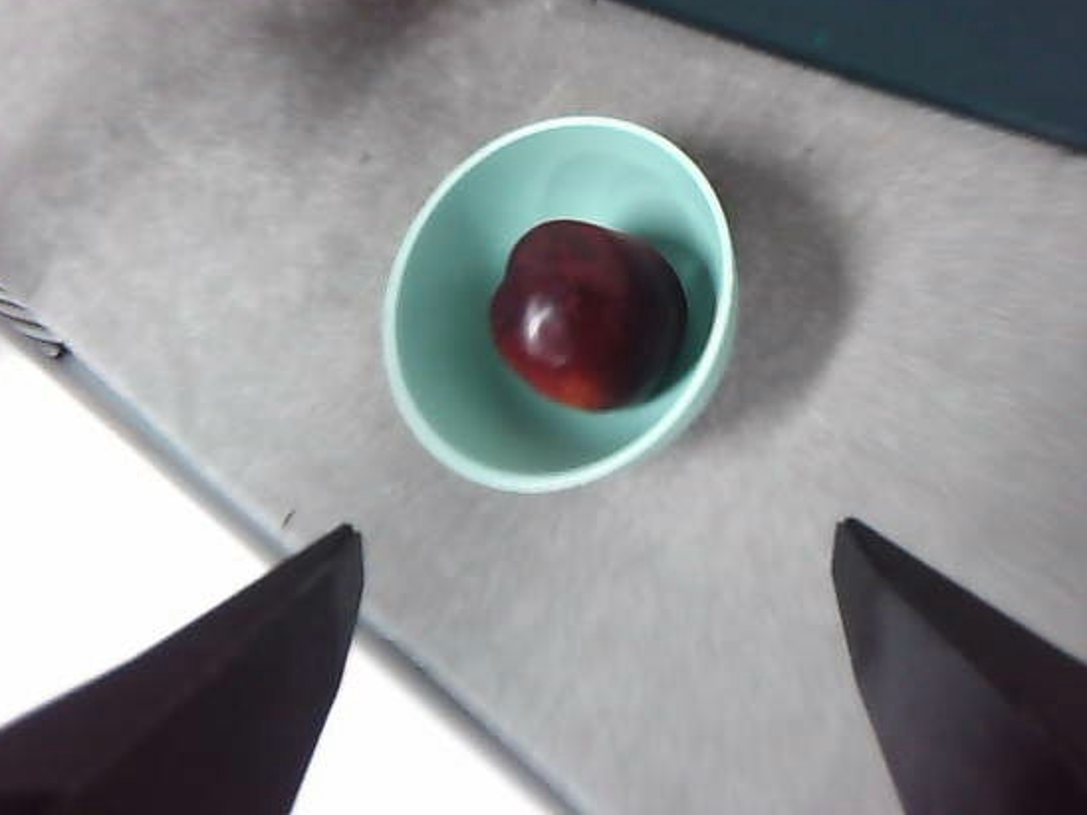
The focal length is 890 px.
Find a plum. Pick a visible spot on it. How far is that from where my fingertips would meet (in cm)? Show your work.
Where the fingertips would meet: at (604, 551), depth ≈ 12.3 cm
Plum: at (586, 310), depth ≈ 26.3 cm
Ahead = object depth - fingertip depth = 26.3 - 12.3 = 14.0 cm
Right of the fingertips ≈ -0.4 cm
Down from the fingertips ≈ -3.7 cm
Distance = √(ahead² + right² + down²) = √(14.0² + (-0.4)² + (-3.7)²) = 14.5 cm
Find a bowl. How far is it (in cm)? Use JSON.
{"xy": [433, 340], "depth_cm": 31.6}
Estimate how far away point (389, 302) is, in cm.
30.7
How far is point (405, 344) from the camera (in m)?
0.308
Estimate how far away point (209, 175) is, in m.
0.438
